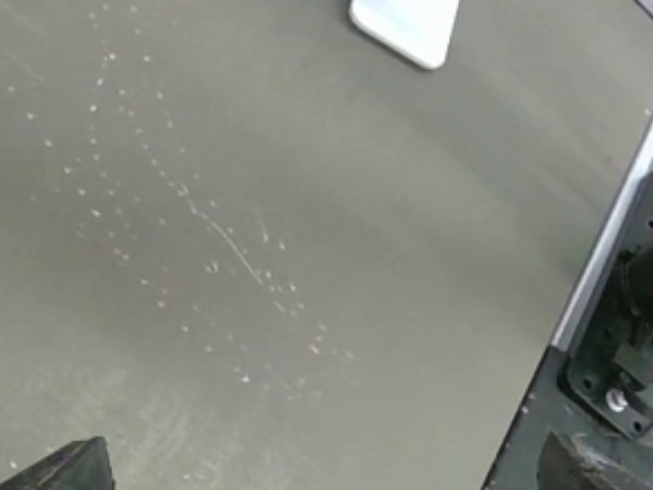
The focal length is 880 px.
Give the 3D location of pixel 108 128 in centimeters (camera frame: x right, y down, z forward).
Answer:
(-10.5, -5.5, 42.6)

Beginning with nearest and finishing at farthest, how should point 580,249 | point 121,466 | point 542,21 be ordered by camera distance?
point 121,466, point 580,249, point 542,21

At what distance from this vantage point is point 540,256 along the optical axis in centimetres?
53.3

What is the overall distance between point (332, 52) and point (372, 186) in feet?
0.280

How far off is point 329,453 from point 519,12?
1.168 feet

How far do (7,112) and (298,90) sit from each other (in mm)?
159

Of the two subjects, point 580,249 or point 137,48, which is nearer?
point 137,48

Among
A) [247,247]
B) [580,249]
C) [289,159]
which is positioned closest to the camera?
[247,247]

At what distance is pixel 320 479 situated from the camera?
40.2 cm

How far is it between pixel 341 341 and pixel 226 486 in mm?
98

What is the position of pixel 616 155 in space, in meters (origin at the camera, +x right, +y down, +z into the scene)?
(0.197, -0.060, 0.608)

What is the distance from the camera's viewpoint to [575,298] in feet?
1.746

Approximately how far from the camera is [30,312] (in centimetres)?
37.1

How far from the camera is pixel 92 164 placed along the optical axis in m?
0.415

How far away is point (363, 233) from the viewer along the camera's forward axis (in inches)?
18.68

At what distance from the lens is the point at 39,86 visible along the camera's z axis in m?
0.419

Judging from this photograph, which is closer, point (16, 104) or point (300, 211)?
point (16, 104)

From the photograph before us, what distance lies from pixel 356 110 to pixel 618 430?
23.7 centimetres

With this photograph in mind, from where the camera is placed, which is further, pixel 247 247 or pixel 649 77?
pixel 649 77

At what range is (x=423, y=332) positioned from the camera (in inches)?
18.38

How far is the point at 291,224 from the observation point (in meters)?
0.454

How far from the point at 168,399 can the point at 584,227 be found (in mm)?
305

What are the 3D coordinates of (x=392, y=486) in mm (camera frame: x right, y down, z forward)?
(32, 118, 418)
